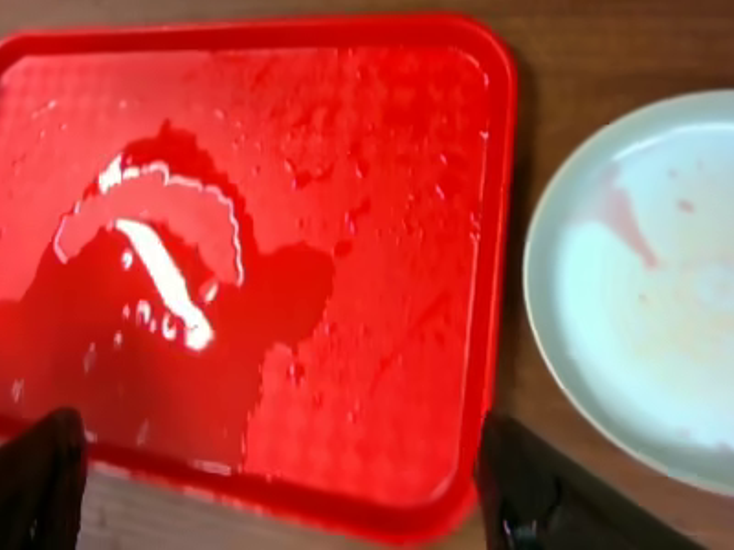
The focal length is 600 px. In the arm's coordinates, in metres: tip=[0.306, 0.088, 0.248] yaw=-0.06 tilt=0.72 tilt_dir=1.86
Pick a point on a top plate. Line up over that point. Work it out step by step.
Top plate: pixel (718, 294)
Where the gripper would land: (414, 386)
Gap right in the picture ≈ 0.149 m
Gap up in the picture ≈ 0.046 m
Picture right, in the arm's axes = (cos(yaw), sin(yaw)) = (cos(-0.06), sin(-0.06)) = (0.998, -0.060)
Picture up, in the arm's axes = (-sin(yaw), cos(yaw)) = (0.060, 0.998)
Move = gap right * picture right + gap up * picture up = 0.149 * (0.998, -0.060) + 0.046 * (0.060, 0.998) = (0.151, 0.037) m
Goal = tip + move = (0.306, 0.088) + (0.151, 0.037) = (0.457, 0.125) m
Length of the move = sqrt(0.151^2 + 0.037^2) = 0.155 m
Already lined up (within 0.02 m)? 0.155 >= 0.02, so no
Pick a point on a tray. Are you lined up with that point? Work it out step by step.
Tray: pixel (248, 239)
Where the gripper would land: (414, 386)
Gap right in the picture ≈ -0.100 m
Gap up in the picture ≈ 0.089 m
Picture right, in the arm's axes = (cos(yaw), sin(yaw)) = (cos(-0.06), sin(-0.06)) = (0.998, -0.060)
Picture up, in the arm's axes = (-sin(yaw), cos(yaw)) = (0.060, 0.998)
Move = gap right * picture right + gap up * picture up = -0.100 * (0.998, -0.060) + 0.089 * (0.060, 0.998) = (-0.094, 0.095) m
Goal = tip + move = (0.306, 0.088) + (-0.094, 0.095) = (0.212, 0.183) m
Length of the move = sqrt((-0.094)^2 + 0.095^2) = 0.134 m
Lined up (within 0.02 m)? 0.134 >= 0.02, so no
